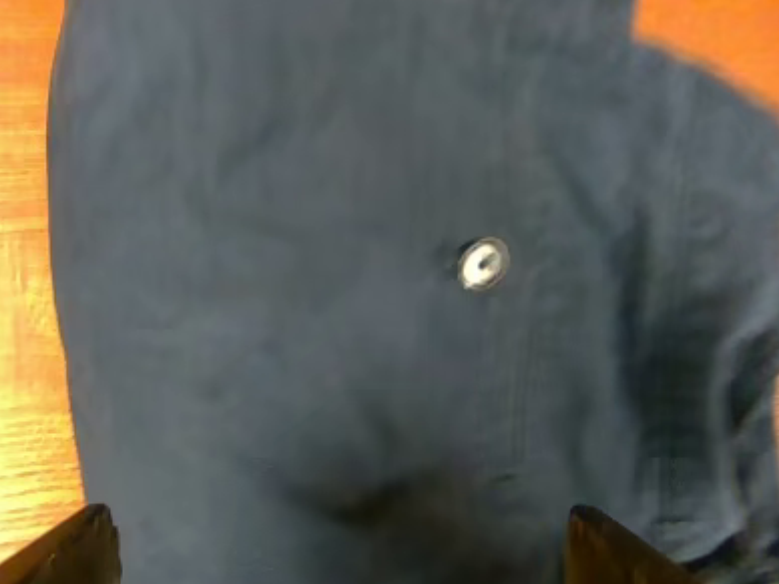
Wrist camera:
Could you estimate how far the denim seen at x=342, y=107 is from the fingertips of the gripper, in mm? A rough figure will do. Tell me briefly. -> It measures 180 mm.
